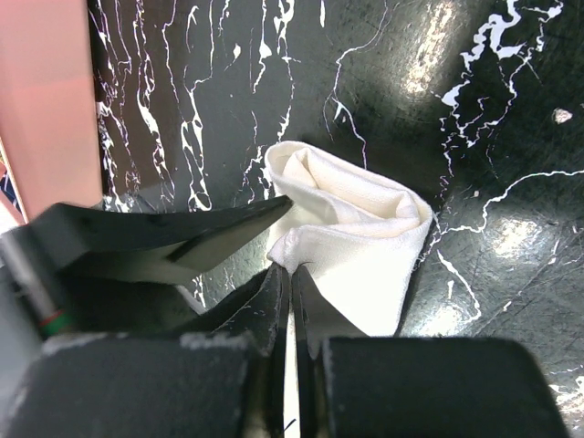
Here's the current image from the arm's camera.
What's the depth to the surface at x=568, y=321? 14.4 cm from the camera.
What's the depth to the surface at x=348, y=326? 8.2 cm from the camera.
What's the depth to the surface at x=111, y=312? 12.1 cm from the camera.
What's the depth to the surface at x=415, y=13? 13.2 cm from the camera.
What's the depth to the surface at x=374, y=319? 19.3 cm from the camera.
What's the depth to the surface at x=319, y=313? 9.0 cm from the camera.
